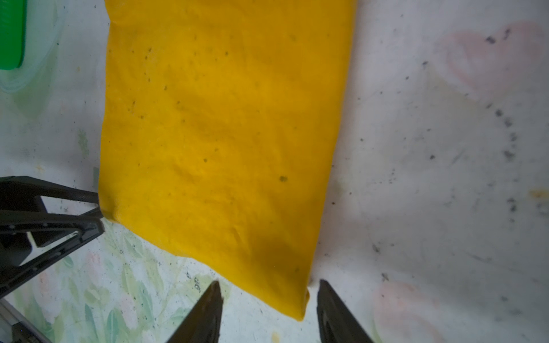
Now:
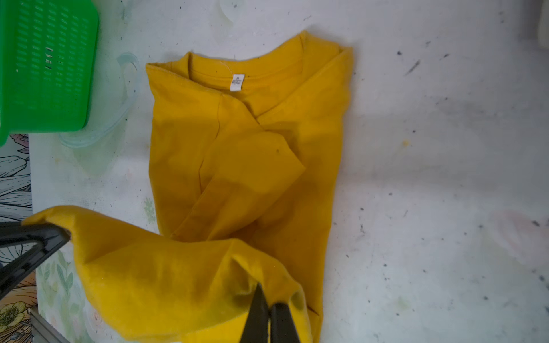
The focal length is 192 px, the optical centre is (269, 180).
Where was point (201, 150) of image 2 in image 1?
[119, 45]
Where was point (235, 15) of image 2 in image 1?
out of view
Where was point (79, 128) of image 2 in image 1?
[14, 66]
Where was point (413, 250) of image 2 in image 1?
[347, 115]
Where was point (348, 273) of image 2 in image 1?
hidden
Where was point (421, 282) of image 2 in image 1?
[358, 154]
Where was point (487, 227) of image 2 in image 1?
[431, 61]
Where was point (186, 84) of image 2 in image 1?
out of view
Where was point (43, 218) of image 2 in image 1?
moved
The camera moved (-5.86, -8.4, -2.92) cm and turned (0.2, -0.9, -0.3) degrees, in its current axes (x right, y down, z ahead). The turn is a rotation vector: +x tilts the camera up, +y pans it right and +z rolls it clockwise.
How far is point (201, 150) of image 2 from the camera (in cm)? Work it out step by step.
In image 1: (119, 45)
Lens distortion: small, but non-square pixels can throw off triangulation
Estimated depth ≈ 20.3 cm
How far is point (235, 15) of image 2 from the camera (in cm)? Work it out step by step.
In image 1: out of view, so can't triangulate
Estimated depth ≈ 19.7 cm
